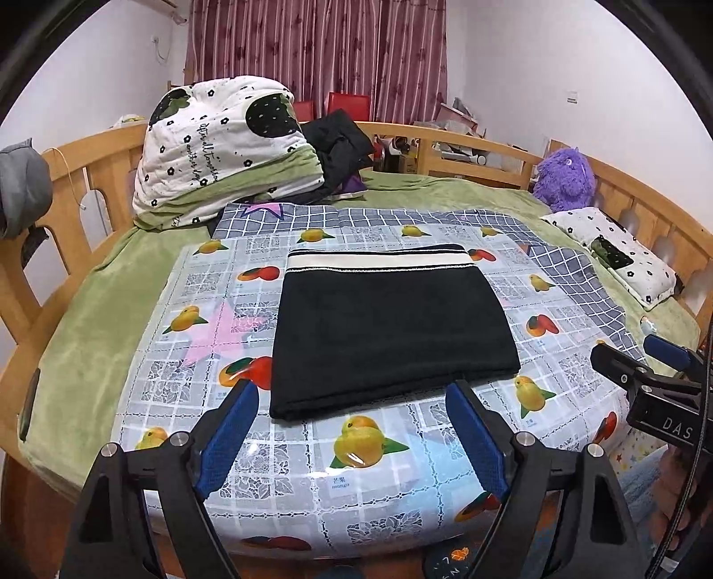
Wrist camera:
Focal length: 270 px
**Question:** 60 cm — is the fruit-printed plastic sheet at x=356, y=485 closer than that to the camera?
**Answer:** yep

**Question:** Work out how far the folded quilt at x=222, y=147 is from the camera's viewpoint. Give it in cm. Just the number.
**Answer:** 61.7

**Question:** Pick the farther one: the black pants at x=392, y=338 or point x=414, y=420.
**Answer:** black pants at x=392, y=338

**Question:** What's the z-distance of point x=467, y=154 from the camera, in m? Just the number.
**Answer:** 1.930

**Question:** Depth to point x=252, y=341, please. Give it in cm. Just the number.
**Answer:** 36.9

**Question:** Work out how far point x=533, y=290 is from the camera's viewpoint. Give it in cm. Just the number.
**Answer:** 50.6

